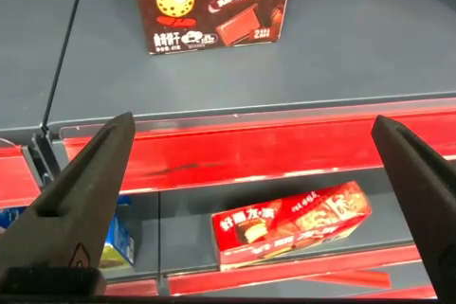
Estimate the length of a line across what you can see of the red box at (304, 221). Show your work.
Real size ≈ 24.3 cm
Edge pixels: (216, 242), (370, 206)
Size in pixels = sqrt((370 - 216)^2 + (242 - 206)^2) = 158 px
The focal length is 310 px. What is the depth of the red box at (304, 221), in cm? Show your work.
Distance = focal length * real size / size in pixels = 310 * 24.3 / 158 = 47.7 cm
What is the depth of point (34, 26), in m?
0.23
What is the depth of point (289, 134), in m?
0.19
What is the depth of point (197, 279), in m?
0.52
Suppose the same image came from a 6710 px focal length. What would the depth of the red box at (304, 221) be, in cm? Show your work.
Distance = focal length * real size / size in pixels = 6710 * 24.3 / 158 = 1032.0 cm
